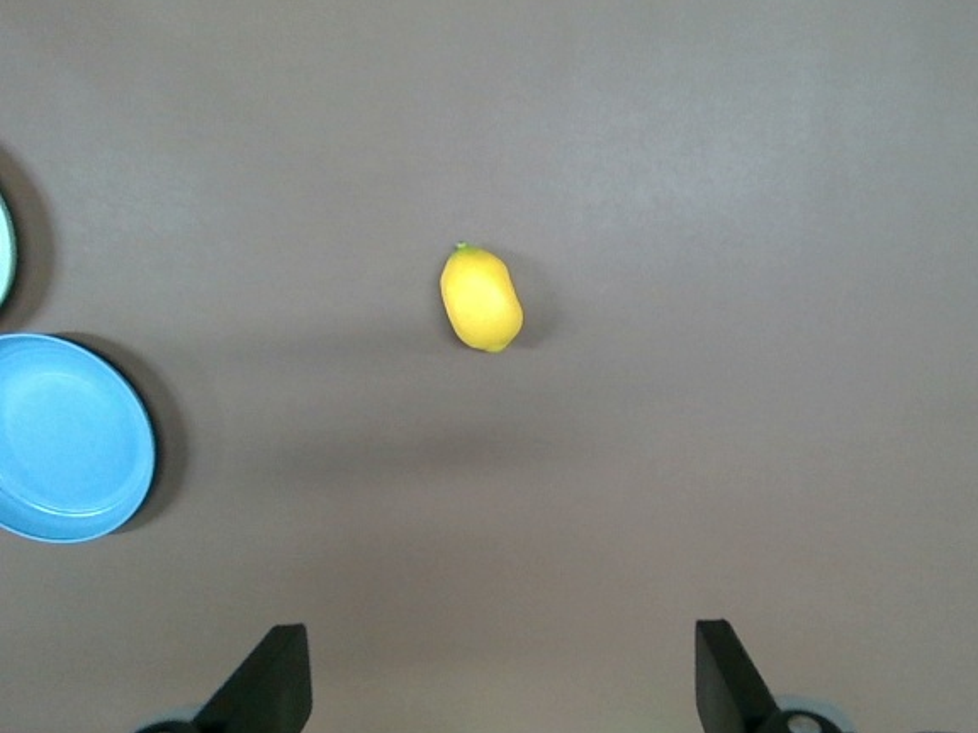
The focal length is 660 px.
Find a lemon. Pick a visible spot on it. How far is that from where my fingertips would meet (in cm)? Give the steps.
Where the fingertips would meet: at (504, 630), depth ≈ 16.4 cm
Lemon: at (484, 311), depth ≈ 51.9 cm
Ahead = object depth − fingertip depth = 51.9 − 16.4 = 35.5 cm
Right of the fingertips ≈ -3.9 cm
Down from the fingertips ≈ -12.3 cm
Distance = √(ahead² + right² + down²) = √(35.5² + (-3.9)² + (-12.3)²) = 37.8 cm
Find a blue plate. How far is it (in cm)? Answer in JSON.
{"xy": [77, 438], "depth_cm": 59.9}
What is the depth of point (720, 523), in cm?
61.1
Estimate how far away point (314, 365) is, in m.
0.59
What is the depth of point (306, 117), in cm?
54.3
